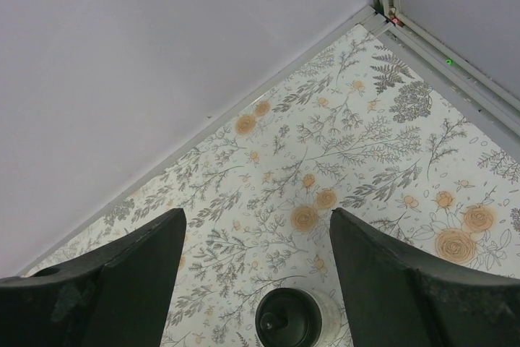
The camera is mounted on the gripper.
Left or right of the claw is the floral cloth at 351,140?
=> Pretty sure it's right.
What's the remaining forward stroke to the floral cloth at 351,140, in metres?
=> Close to 0.247 m.
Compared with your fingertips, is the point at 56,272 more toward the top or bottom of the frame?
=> The point at 56,272 is closer to the bottom edge than the fingertips.
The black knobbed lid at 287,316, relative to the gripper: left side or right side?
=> Easy: right.
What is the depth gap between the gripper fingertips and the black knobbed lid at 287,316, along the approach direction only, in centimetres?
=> 0.6 cm.
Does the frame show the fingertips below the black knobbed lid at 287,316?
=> No.
